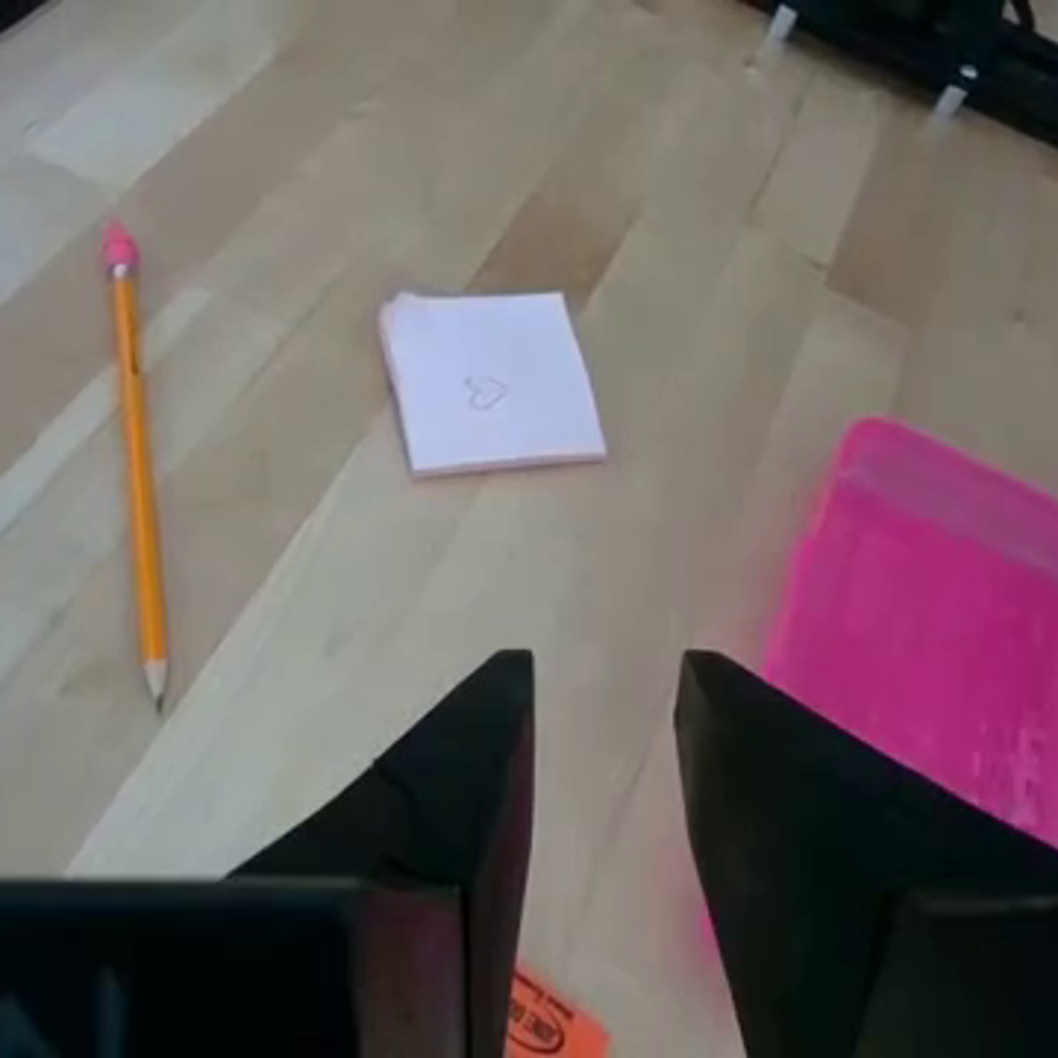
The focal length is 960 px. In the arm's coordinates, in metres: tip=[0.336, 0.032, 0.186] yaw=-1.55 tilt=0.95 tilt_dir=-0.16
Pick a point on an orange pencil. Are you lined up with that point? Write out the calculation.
Orange pencil: at (136, 468)
Where the gripper would land, going straight down: (394, 974)
Gap right in the image ≈ -0.100 m
Gap up in the image ≈ 0.154 m
Image right, in the arm's axes = (cos(yaw), sin(yaw)) = (cos(-1.55), sin(-1.55)) = (0.021, -1.000)
Image up, in the arm's axes = (-sin(yaw), cos(yaw)) = (1.000, 0.021)
Move = gap right × image right + gap up × image up = -0.100 × (0.021, -1.000) + 0.154 × (1.000, 0.021) = (0.152, 0.103) m
Goal = tip + move = (0.336, 0.032) + (0.152, 0.103) = (0.488, 0.135) m
Length of the move = √(0.152² + 0.103²) = 0.184 m
Lined up (within 0.02 m)? 0.184 ≥ 0.02, so no
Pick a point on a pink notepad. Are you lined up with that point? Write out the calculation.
Pink notepad: at (492, 383)
Where the gripper would land, going straight down: (394, 974)
Gap right in the image ≈ 0.021 m
Gap up in the image ≈ 0.210 m
Image right, in the arm's axes = (cos(yaw), sin(yaw)) = (cos(-1.55), sin(-1.55)) = (0.021, -1.000)
Image up, in the arm's axes = (-sin(yaw), cos(yaw)) = (1.000, 0.021)
Move = gap right × image right + gap up × image up = 0.021 × (0.021, -1.000) + 0.210 × (1.000, 0.021) = (0.210, -0.017) m
Goal = tip + move = (0.336, 0.032) + (0.210, -0.017) = (0.546, 0.015) m
Length of the move = √(0.210² + (-0.017)²) = 0.211 m
Lined up (within 0.02 m)? 0.211 ≥ 0.02, so no
